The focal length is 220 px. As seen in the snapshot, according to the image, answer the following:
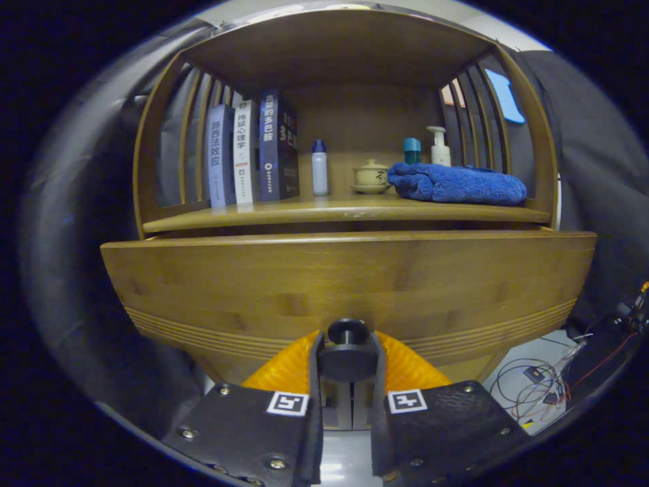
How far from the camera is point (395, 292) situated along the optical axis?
0.153 m

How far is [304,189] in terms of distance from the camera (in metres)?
0.543

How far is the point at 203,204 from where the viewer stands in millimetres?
375

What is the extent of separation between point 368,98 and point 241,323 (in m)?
0.621

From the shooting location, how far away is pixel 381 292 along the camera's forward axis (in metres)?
0.154

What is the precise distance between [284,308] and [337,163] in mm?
459

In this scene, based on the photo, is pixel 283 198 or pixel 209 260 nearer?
pixel 209 260

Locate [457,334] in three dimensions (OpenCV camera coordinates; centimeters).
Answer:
(12.1, 9.6, 16.1)

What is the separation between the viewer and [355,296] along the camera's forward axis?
0.514 ft

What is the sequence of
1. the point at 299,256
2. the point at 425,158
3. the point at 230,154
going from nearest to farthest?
the point at 299,256 < the point at 230,154 < the point at 425,158

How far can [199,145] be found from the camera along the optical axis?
336 millimetres

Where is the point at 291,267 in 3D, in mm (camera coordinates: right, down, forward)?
(-24, 19, 156)

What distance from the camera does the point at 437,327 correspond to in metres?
0.160

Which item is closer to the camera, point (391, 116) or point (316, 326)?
point (316, 326)

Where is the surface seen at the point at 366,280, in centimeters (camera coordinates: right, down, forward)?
(3.0, 3.0, 15.3)

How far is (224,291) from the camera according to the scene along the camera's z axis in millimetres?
171

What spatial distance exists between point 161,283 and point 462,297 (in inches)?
11.20

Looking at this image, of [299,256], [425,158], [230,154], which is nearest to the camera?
[299,256]

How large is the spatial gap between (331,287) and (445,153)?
0.451 meters

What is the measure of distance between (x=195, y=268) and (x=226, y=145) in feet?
1.112

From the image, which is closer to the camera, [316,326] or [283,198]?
[316,326]

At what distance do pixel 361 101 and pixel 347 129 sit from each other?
0.107 m

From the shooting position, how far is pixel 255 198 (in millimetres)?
419
